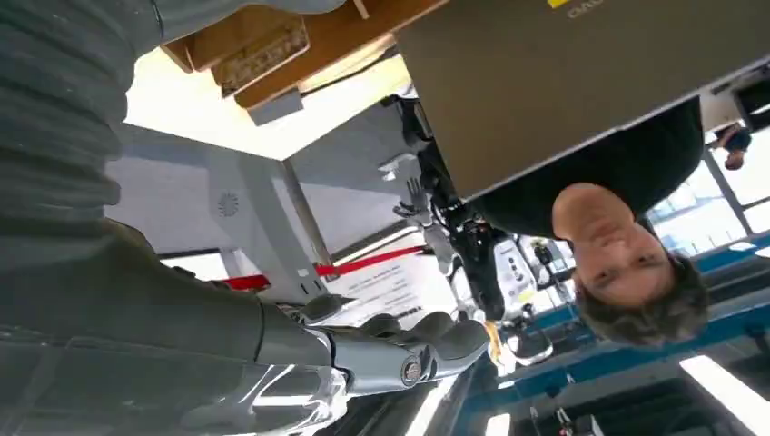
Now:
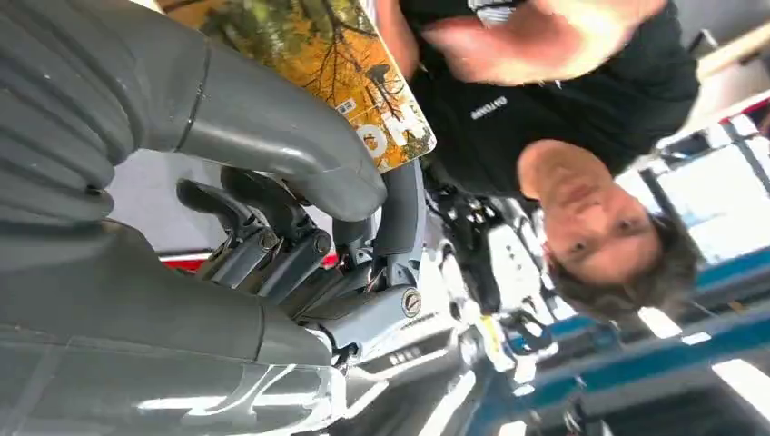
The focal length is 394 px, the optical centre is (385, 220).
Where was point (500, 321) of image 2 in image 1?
[502, 327]
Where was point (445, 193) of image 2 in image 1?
[452, 209]
